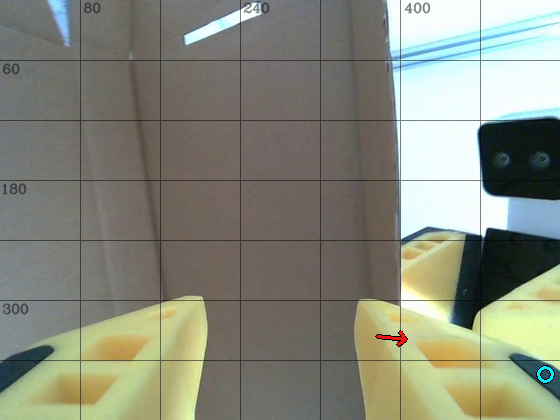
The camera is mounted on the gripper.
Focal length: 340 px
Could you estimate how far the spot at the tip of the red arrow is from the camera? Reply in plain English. The spot at the tip of the red arrow is at a depth of 6.9 cm.
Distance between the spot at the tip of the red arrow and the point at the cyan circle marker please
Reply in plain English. The distance of the spot at the tip of the red arrow from the point at the cyan circle marker is about 2.3 cm.
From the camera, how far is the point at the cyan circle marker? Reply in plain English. The distance between the lens and the point at the cyan circle marker is 5.8 cm.
